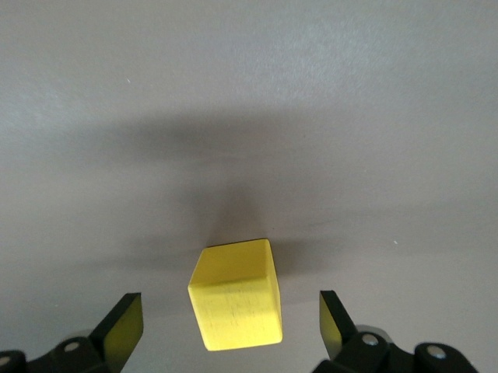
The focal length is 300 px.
The distance from the camera to the yellow block is 6.6 inches.
